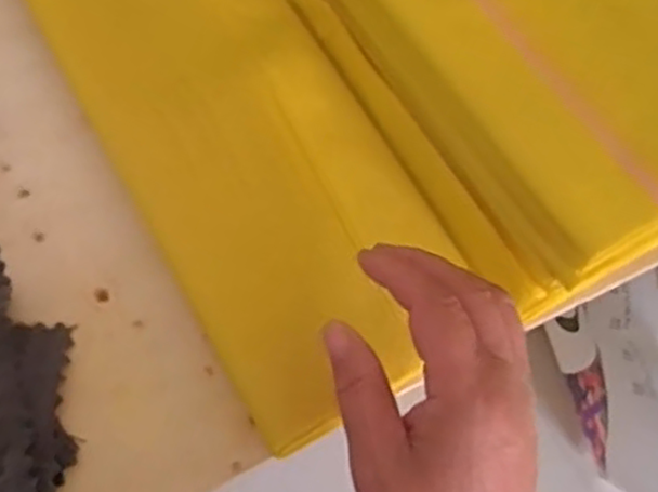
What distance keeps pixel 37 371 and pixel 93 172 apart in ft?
0.402

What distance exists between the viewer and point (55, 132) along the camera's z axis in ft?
1.481

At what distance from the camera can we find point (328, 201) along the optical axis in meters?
0.402

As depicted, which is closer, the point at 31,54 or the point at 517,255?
the point at 517,255

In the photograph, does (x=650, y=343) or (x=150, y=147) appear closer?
(x=150, y=147)

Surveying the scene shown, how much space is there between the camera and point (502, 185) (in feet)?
1.171

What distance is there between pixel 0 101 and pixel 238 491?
50.1 cm

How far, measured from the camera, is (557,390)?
2.752 ft

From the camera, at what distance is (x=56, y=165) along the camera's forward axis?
446mm

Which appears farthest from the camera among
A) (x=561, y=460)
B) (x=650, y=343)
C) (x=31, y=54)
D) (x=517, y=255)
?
(x=561, y=460)

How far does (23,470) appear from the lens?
366 mm

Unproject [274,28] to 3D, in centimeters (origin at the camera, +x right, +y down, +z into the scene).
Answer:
(-3.2, -12.6, 43.3)

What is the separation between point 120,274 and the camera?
16.99 inches

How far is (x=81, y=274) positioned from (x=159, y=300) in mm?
48

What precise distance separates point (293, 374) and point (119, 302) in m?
0.111

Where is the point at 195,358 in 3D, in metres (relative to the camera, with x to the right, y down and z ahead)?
(-0.073, 0.060, 0.415)

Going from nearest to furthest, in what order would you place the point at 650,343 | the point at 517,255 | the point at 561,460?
1. the point at 517,255
2. the point at 650,343
3. the point at 561,460

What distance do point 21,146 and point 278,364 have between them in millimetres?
207

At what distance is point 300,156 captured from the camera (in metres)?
0.408

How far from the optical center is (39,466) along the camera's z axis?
0.369 meters

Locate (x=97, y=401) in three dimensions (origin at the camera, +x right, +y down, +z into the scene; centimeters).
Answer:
(-12.3, 8.2, 40.6)

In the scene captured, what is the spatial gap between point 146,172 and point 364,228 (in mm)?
122
